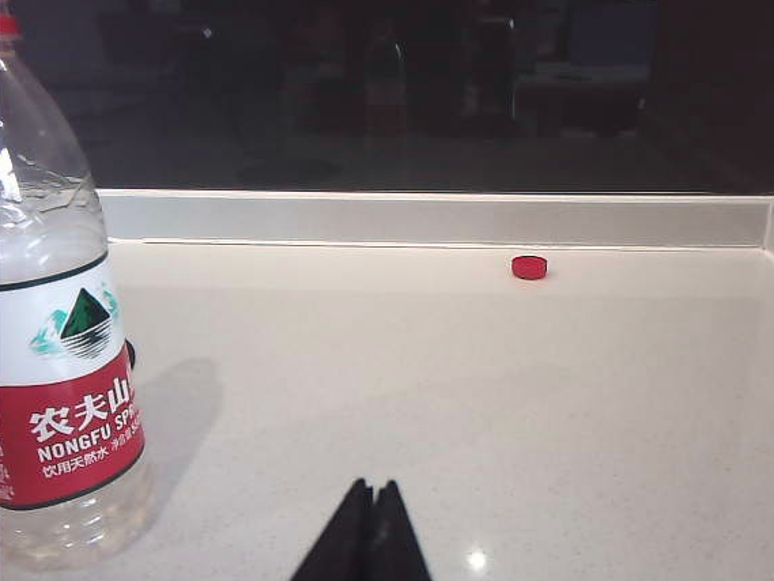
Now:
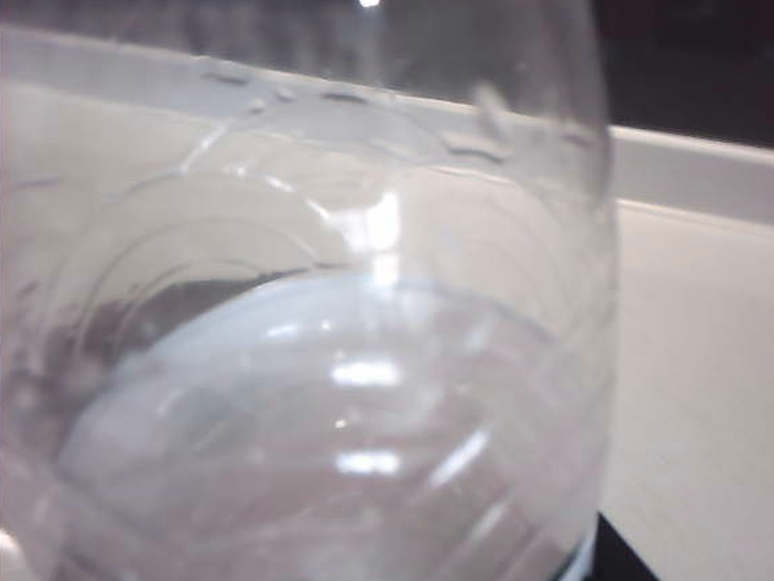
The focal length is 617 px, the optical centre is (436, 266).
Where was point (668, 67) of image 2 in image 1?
[348, 138]
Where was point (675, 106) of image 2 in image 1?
[361, 164]
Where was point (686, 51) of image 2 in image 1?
[356, 126]
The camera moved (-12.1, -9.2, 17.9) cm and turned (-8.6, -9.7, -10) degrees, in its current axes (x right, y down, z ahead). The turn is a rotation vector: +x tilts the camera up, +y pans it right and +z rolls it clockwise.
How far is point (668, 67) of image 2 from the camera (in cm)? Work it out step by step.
Match in image 1: (348, 138)
Lens distortion: small
With the camera's turn undone = (348, 138) rotated by (8.6, 9.7, 10) degrees = (484, 34)
Parallax in x = 484 - 668 = -184 px
Pixels from centre = 484 - 436 = 48 px
Depth = (focal length × move right - pixels from centre × move ahead) / parallax = (617 × (-12.1) - 48 × 17.9) / (-184) = (-7465.7 - 859.2) / (-184) = -8324.9 / (-184) = 45.2 cm
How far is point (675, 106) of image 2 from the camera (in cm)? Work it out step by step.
Match in image 1: (361, 164)
Lens distortion: small
With the camera's turn undone = (361, 164) rotated by (8.6, 9.7, 10) degrees = (492, 64)
Parallax in x = 492 - 675 = -183 px
Pixels from centre = 492 - 436 = 56 px
Depth = (focal length × move right - pixels from centre × move ahead) / parallax = (617 × (-12.1) - 56 × 17.9) / (-183) = (-7465.7 - 1002.4) / (-183) = -8468.1 / (-183) = 46.3 cm
